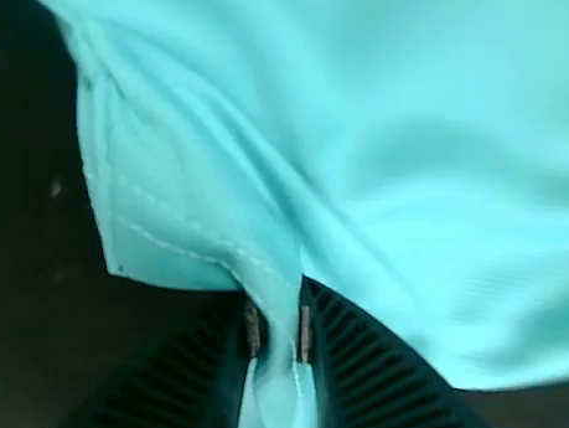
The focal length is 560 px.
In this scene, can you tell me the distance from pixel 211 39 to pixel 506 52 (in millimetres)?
68

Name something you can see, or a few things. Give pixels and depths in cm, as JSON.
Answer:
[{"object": "shirt", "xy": [429, 111], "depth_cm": 13.4}]

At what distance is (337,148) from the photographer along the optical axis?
13.8 centimetres

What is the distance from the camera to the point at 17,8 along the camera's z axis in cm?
13.6

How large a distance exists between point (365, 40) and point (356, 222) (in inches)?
1.85

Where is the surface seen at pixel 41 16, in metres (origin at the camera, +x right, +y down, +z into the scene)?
(-0.056, -0.046, 0.135)

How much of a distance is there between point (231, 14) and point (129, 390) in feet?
0.27

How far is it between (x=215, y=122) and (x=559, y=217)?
0.09 meters

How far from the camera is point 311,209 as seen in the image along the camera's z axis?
14.4cm

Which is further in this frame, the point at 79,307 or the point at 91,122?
the point at 79,307

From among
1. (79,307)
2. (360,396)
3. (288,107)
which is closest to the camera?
(360,396)

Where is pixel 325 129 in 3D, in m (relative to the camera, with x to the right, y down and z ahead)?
(0.010, -0.021, 0.136)

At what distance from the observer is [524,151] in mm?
136

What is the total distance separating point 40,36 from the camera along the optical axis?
0.14 m

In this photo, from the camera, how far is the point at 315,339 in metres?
0.11

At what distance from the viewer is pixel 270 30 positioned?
126mm

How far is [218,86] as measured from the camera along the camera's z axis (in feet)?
0.44

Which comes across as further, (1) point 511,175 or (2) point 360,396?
(1) point 511,175
